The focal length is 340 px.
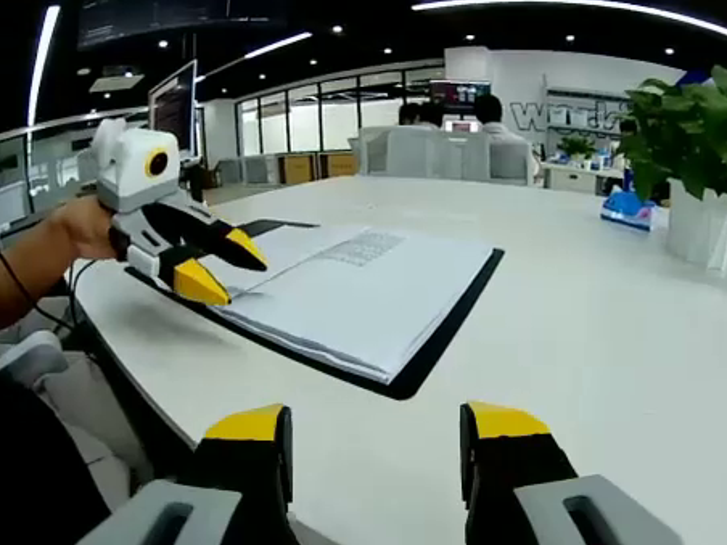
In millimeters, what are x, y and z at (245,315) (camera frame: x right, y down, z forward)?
(-102, 38, 277)

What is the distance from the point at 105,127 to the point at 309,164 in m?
5.740

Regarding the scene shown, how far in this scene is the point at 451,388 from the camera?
203mm

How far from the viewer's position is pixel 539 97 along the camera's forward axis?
4.008m

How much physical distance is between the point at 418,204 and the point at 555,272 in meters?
0.443

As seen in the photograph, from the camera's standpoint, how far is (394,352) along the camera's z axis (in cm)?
22.5

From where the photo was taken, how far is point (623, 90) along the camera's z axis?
325.9cm

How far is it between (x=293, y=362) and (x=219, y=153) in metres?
6.274

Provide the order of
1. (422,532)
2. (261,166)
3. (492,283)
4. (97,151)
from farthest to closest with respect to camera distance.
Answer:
1. (261,166)
2. (492,283)
3. (97,151)
4. (422,532)

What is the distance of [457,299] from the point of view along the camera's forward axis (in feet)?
1.002

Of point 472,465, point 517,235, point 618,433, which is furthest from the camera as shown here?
point 517,235

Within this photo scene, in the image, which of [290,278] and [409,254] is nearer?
[290,278]

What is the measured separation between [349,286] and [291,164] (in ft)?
18.993

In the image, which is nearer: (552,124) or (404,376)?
(404,376)

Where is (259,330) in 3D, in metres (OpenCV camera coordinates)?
(-0.084, 0.047, 0.263)

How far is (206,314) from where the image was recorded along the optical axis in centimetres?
31.0

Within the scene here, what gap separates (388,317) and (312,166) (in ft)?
18.883

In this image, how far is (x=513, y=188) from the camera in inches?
40.37

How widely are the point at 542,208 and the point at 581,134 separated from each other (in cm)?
451.1

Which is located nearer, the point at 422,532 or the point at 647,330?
the point at 422,532

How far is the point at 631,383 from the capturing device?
17.2 cm

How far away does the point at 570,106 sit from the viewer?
12.420 ft

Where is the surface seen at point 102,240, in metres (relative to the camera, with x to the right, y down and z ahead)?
(-0.247, -0.028, 0.247)
